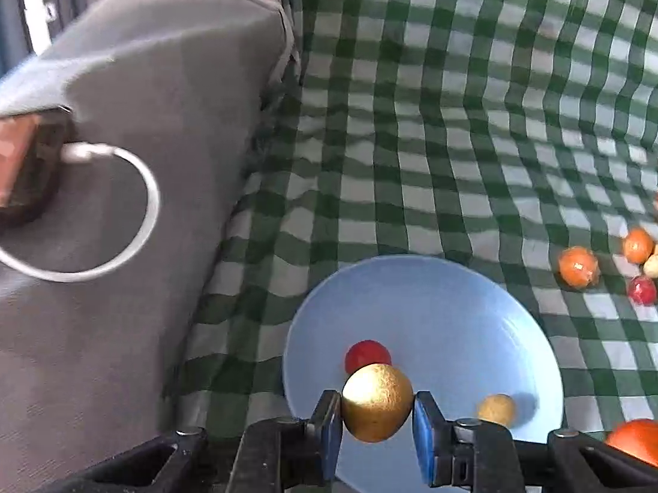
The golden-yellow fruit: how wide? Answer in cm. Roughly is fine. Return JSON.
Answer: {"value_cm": 2}
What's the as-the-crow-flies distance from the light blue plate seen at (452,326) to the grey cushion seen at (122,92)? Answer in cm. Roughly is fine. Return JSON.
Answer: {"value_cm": 28}
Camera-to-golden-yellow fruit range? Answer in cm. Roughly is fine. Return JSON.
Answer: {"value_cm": 13}
